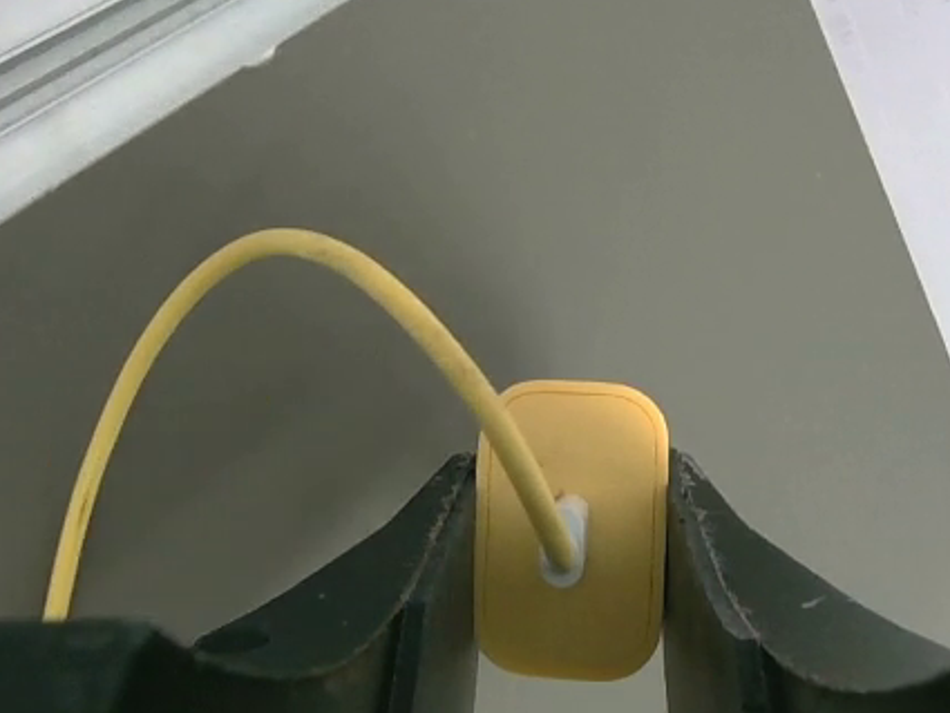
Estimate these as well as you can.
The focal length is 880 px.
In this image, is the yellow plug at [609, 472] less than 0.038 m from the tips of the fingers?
Yes.
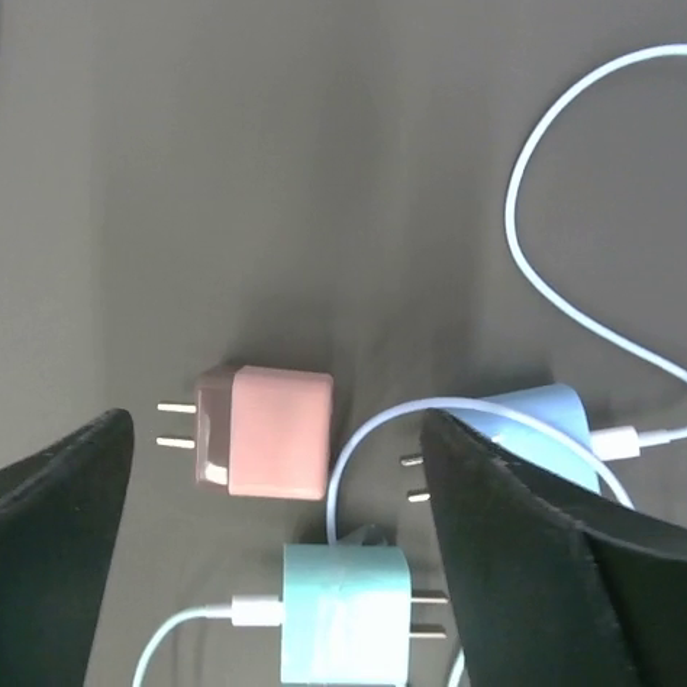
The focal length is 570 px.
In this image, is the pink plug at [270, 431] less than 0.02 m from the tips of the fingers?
No.
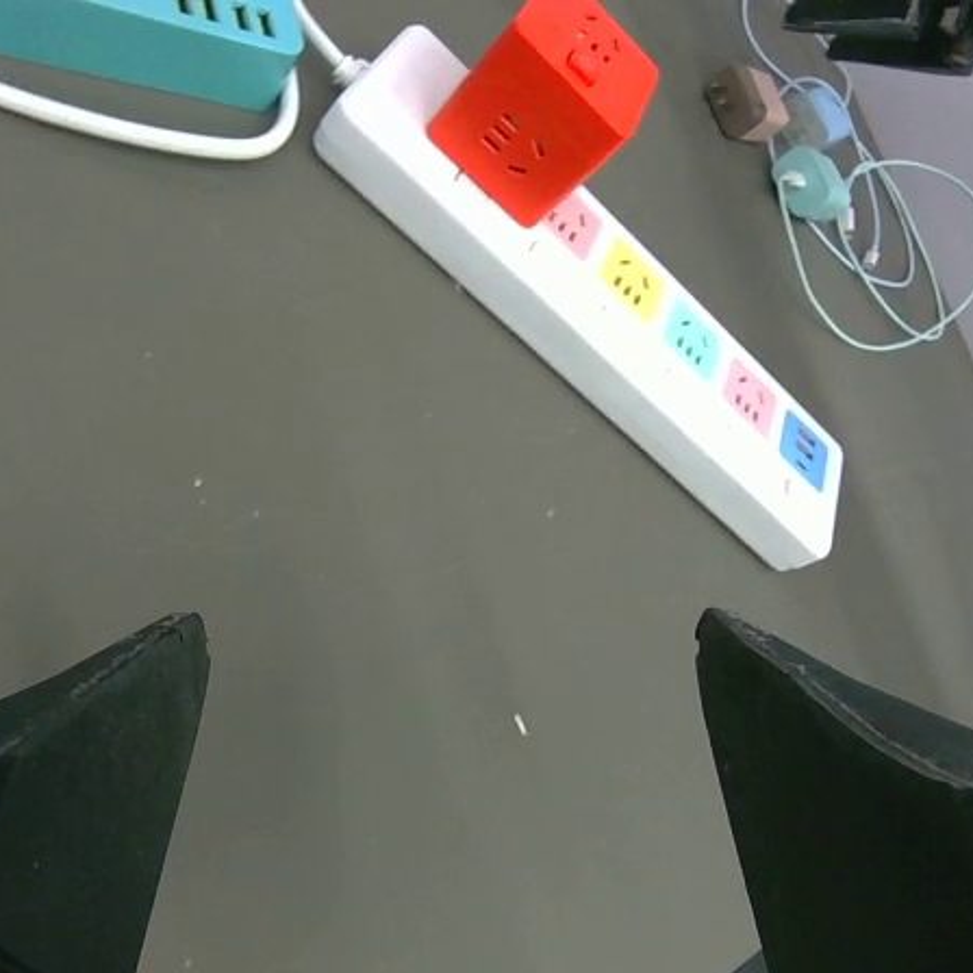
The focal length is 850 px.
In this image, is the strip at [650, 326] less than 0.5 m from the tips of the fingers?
Yes.
